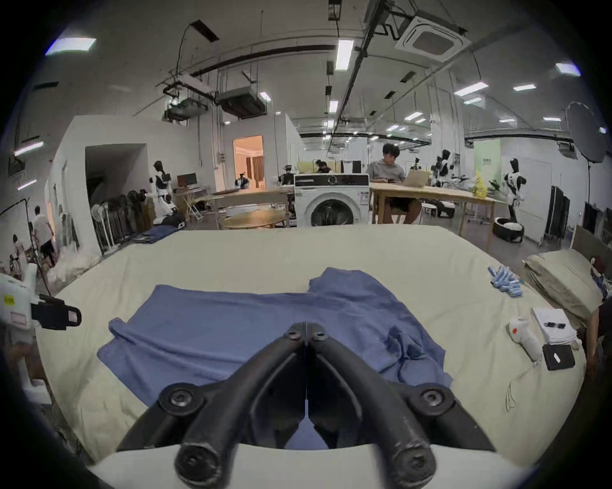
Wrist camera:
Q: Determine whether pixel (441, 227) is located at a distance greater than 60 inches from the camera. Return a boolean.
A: False
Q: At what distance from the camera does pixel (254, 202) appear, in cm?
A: Close to 153 centimetres.
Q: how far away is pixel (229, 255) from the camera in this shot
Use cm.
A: Estimated at 66 centimetres.
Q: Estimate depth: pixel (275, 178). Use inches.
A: 235 inches or so.
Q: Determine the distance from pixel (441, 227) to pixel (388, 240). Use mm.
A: Straight line: 486 millimetres.
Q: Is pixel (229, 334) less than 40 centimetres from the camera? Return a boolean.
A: True
